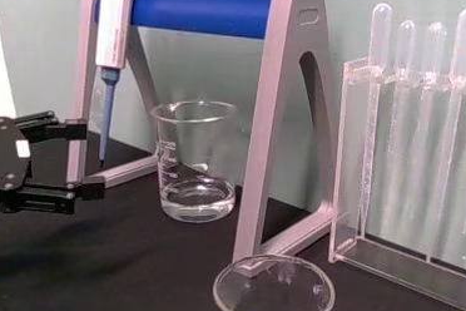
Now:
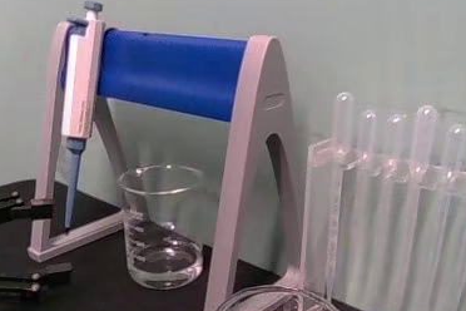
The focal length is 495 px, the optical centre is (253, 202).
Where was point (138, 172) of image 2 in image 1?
[170, 108]
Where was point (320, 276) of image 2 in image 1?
[353, 209]
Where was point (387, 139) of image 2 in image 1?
[427, 50]
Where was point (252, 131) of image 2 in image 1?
[286, 46]
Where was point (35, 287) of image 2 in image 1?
[70, 195]
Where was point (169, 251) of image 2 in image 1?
[202, 188]
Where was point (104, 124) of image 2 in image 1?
[137, 62]
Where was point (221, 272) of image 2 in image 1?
[253, 193]
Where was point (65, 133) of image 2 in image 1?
[100, 63]
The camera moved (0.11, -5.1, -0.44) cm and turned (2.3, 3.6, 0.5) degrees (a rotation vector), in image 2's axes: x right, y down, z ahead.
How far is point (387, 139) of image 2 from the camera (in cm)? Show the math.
Same point in image 1: (427, 50)
Lens distortion: small
Corrected for the turn = (427, 50) rotated by (-2.3, -3.6, -0.5) degrees = (390, 73)
Parallax in y = 73 - 139 = -66 px
Pixels from centre = 73 - 202 = -129 px
Depth = (focal length * move down - pixels from centre * move ahead) / parallax = (495 * (-5.1) - (-129) * (-0.44)) / (-66) = (-2524.5 - 56.76) / (-66) = -2581.26 / (-66) = 39.1 cm
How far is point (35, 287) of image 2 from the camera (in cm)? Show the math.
Same point in image 1: (70, 195)
Lens distortion: small
Corrected for the turn = (70, 195) rotated by (-2.3, -3.6, -0.5) degrees = (34, 217)
Parallax in y = 217 - 287 = -70 px
Pixels from centre = 217 - 202 = 15 px
Depth = (focal length * move down - pixels from centre * move ahead) / parallax = (495 * (-5.1) - 15 * (-0.44)) / (-70) = (-2524.5 - (-6.6)) / (-70) = -2517.9 / (-70) = 36.0 cm
